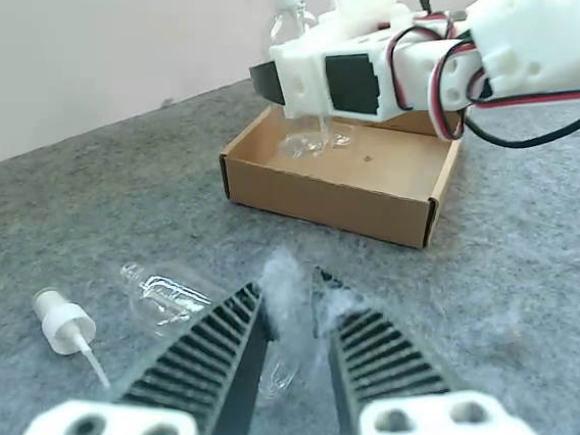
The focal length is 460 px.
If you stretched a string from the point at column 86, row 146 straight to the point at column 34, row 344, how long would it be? approx. 8.7 in
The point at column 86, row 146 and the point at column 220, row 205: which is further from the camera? the point at column 86, row 146
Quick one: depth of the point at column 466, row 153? approx. 15.1 in
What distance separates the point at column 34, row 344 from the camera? approx. 10.1 in
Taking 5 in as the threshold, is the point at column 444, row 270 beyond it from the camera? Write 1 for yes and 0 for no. 1
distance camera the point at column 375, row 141 approx. 15.9 in
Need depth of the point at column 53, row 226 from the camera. approx. 13.3 in
